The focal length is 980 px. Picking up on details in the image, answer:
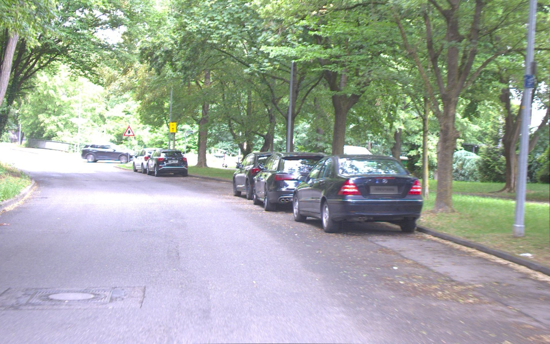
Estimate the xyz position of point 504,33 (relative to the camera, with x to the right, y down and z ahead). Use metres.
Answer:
(5.36, -3.10, 22.77)

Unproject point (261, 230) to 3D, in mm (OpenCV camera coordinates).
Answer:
(-212, 1165, 18641)

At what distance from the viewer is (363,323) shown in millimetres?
8647

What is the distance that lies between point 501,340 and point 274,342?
183 cm

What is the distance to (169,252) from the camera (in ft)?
48.3

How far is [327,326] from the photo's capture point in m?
8.55

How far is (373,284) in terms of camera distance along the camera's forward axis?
11.1m

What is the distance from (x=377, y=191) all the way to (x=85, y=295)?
25.4 ft

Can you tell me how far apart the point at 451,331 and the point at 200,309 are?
2423 millimetres

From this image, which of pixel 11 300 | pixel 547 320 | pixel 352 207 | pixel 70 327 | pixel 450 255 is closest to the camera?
pixel 70 327

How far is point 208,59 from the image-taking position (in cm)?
4936

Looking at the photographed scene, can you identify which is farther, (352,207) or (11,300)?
(352,207)

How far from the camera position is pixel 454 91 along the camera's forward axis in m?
19.6

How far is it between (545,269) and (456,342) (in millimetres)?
4659

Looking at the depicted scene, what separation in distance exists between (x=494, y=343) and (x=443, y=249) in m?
7.57

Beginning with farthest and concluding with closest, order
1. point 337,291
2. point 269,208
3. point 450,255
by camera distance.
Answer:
1. point 269,208
2. point 450,255
3. point 337,291

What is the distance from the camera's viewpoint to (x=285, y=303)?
9742 millimetres

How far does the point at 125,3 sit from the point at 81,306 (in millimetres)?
39102

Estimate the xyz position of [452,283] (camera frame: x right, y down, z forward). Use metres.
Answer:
(2.09, 1.33, 11.44)

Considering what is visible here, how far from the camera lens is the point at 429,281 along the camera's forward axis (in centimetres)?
1146

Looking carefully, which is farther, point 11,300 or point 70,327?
point 11,300

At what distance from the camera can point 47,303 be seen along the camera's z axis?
9.60 meters

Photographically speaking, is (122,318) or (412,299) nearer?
(122,318)
